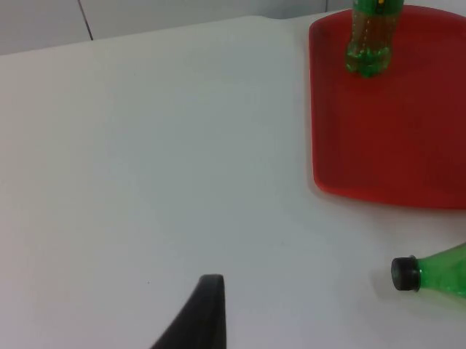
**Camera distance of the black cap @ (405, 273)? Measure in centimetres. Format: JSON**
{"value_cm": 39.5}

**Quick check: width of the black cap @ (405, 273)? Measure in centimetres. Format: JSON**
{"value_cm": 2.4}

